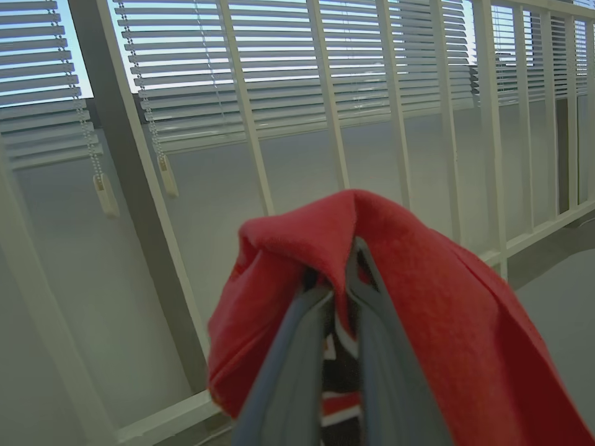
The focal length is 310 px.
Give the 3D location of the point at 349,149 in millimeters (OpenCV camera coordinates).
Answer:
(139, -195, 806)

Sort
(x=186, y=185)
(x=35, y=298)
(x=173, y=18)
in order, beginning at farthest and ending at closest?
(x=186, y=185) > (x=173, y=18) > (x=35, y=298)

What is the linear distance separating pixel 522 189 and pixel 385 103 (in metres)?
0.714

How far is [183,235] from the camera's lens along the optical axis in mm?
748

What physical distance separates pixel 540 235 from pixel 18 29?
1544 mm

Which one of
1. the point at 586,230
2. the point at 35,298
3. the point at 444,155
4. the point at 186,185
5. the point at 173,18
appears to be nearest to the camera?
the point at 35,298

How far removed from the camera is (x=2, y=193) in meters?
0.456

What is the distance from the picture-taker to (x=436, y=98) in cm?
86.9

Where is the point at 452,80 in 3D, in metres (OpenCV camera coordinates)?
(0.471, -0.433, 0.874)

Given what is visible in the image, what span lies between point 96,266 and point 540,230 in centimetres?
142.4

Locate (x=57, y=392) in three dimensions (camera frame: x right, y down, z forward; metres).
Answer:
(-0.548, 0.389, 0.726)

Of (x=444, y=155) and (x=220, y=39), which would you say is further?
(x=444, y=155)

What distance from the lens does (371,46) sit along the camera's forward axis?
76.9cm

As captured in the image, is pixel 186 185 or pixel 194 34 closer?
pixel 194 34

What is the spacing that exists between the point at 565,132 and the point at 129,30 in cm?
155.7

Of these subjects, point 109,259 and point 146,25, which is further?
point 109,259

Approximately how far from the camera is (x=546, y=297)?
42.9 cm

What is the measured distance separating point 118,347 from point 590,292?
0.975 metres

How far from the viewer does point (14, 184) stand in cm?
47.7

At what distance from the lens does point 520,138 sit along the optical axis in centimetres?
102.8

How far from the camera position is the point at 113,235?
73.4cm

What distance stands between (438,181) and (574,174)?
2.694 ft

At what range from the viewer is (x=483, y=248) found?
1.044 m
